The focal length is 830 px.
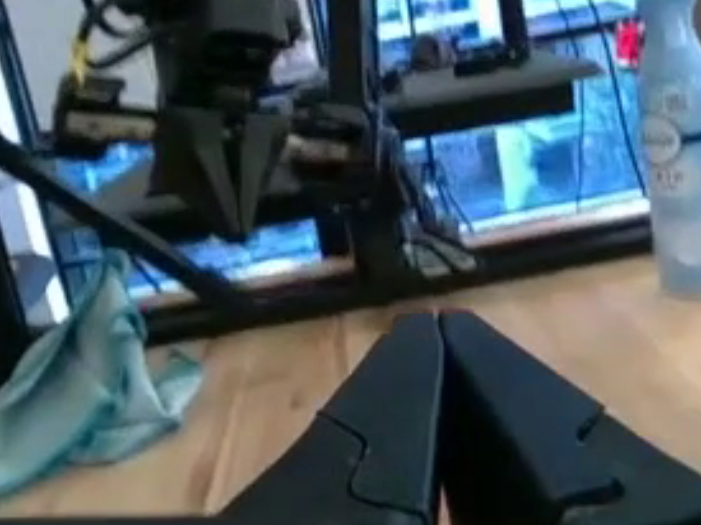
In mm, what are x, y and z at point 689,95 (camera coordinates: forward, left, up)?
(601, -252, 124)

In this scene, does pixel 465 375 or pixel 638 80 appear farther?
pixel 638 80

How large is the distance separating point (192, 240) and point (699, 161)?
72.0cm

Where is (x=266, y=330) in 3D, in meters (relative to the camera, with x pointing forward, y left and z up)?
(0.779, 0.077, -0.062)

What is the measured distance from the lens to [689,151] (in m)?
0.615

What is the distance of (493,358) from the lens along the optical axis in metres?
0.089

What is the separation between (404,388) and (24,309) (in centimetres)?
77.3

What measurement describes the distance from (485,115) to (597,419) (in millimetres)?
1071

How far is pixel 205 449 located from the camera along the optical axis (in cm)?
57.3

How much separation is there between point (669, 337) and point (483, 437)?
22.07 inches

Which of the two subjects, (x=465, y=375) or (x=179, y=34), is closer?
(x=465, y=375)

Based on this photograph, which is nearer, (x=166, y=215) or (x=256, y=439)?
(x=256, y=439)

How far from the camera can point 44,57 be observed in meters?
3.392

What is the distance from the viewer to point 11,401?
60.2cm

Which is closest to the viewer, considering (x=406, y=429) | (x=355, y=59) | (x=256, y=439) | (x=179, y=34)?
(x=406, y=429)

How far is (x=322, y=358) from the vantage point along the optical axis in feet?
2.249

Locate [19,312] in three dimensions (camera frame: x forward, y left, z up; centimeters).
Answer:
(77.9, 30.8, -4.5)

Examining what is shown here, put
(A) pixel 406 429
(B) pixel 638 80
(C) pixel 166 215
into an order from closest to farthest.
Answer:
(A) pixel 406 429 → (B) pixel 638 80 → (C) pixel 166 215

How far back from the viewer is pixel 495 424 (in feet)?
0.248

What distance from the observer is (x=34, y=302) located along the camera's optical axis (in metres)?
0.820

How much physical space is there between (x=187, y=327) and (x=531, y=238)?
1.142 ft

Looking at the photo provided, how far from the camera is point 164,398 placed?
24.10 inches

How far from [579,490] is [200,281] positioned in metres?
0.727
